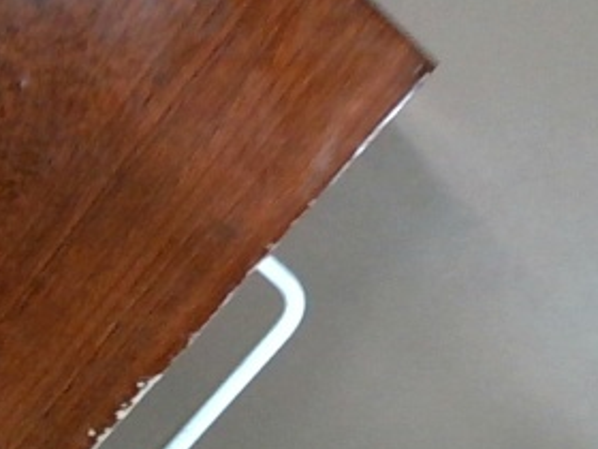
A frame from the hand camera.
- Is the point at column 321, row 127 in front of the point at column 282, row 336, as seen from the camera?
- Yep
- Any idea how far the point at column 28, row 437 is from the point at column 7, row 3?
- Approx. 14.4 centimetres
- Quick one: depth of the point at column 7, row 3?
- Approx. 26.5 centimetres
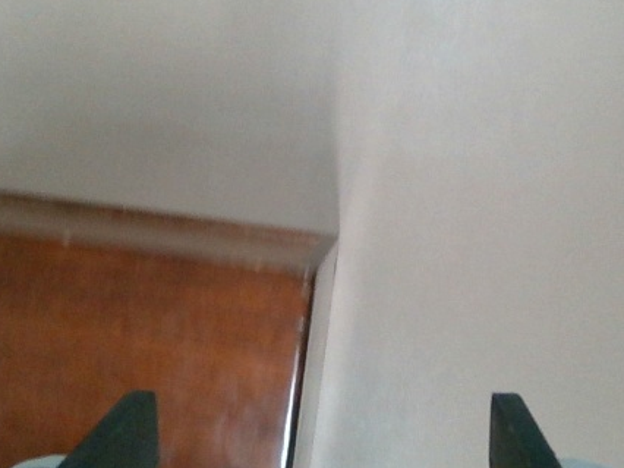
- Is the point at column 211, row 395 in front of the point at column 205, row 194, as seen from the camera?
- Yep
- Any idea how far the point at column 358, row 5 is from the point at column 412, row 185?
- Approx. 15.3 centimetres
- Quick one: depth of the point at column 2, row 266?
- Approx. 27.0 centimetres
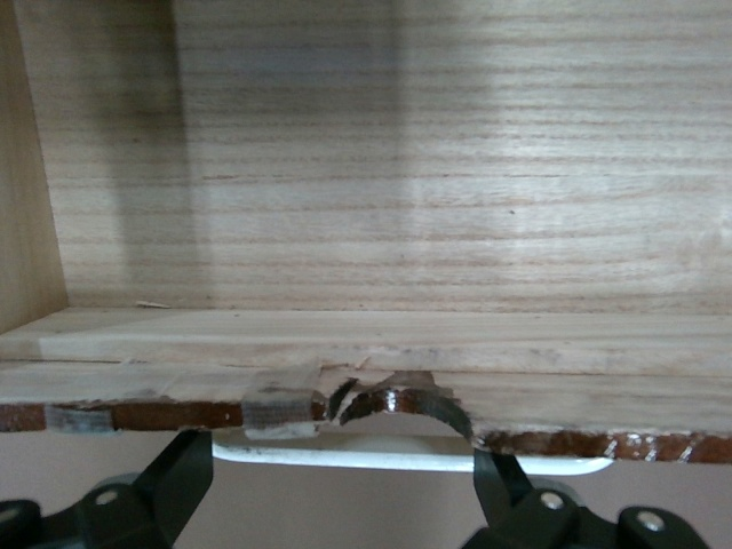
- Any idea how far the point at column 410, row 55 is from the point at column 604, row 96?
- Approx. 7.4 centimetres
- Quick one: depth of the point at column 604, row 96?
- Approx. 16.5 centimetres
